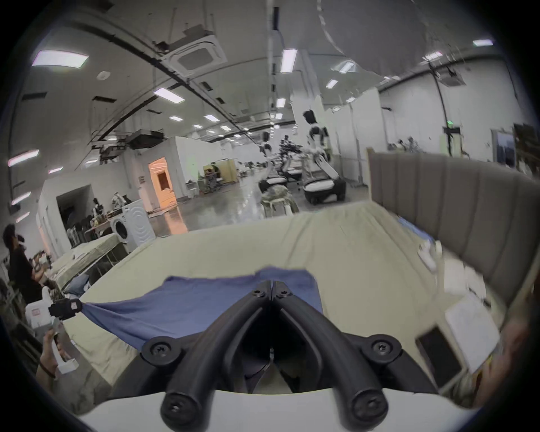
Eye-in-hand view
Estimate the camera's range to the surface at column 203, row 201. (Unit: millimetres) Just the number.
5526
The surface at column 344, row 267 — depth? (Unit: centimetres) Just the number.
49.6
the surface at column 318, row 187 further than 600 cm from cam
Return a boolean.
False
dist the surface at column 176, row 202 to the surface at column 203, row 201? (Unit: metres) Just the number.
2.621
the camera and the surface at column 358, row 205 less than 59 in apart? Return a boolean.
True
